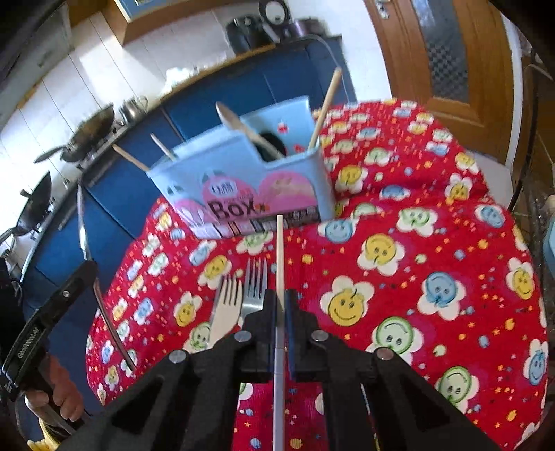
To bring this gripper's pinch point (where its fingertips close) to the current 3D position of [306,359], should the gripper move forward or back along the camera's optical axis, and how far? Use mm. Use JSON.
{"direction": "back", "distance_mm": 59}

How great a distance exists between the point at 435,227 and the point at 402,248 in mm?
40

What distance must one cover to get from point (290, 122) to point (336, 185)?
0.090 metres

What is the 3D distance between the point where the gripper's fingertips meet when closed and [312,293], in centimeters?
4.1

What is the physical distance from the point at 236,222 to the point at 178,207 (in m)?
0.074

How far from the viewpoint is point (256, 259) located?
20.4 centimetres

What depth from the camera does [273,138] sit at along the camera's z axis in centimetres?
20.5

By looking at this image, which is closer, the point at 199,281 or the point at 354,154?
the point at 199,281

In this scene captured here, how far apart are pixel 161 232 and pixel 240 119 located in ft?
0.824

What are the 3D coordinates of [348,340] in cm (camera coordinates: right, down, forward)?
(4.8, 6.7, 12.8)

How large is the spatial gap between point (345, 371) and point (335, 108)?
1.522 ft

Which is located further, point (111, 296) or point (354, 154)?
point (111, 296)

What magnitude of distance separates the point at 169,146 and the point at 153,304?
2.057ft

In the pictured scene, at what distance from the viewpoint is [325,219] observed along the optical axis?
21.1cm

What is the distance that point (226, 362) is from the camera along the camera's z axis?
0.063 metres

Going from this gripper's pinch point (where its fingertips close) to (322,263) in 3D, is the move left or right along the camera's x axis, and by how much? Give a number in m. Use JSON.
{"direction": "right", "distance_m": 0.036}

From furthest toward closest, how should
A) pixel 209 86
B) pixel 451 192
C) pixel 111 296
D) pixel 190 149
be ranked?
pixel 209 86
pixel 111 296
pixel 190 149
pixel 451 192

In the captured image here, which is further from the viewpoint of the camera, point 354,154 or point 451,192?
point 354,154

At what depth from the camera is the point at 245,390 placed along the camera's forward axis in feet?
0.423

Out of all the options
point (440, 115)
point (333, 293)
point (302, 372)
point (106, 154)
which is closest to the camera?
point (302, 372)

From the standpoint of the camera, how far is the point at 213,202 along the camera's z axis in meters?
0.210

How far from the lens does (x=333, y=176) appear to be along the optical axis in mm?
240

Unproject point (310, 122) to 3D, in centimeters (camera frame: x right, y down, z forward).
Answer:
(3.0, -10.9, 17.3)

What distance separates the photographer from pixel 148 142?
1.888 ft

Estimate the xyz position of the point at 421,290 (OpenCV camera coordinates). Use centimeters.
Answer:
(10.4, 3.6, 12.6)

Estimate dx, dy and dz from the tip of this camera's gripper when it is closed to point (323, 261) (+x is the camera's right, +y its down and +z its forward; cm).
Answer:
(3.7, -2.0, 4.7)

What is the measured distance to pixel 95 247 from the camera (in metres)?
0.561
